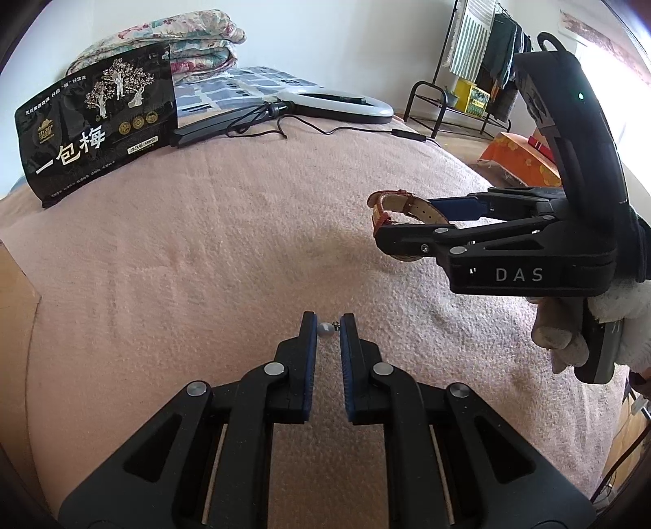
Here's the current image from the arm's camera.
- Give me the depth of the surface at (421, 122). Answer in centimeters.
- 161.1 cm.
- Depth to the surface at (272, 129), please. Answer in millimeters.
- 333 mm.
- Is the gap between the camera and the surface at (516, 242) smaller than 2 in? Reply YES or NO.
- NO.
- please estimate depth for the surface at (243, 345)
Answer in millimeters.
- 125 mm.
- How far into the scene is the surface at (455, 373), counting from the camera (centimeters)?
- 12.9 cm.
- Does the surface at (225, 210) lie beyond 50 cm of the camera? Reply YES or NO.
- NO.
